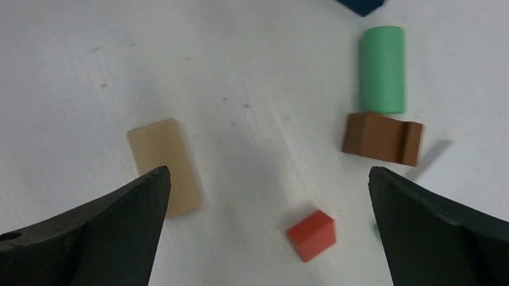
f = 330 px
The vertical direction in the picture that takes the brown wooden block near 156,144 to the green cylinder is up.
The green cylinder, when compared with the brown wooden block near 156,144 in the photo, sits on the right.
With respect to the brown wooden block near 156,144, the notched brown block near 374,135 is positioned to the right in the frame.
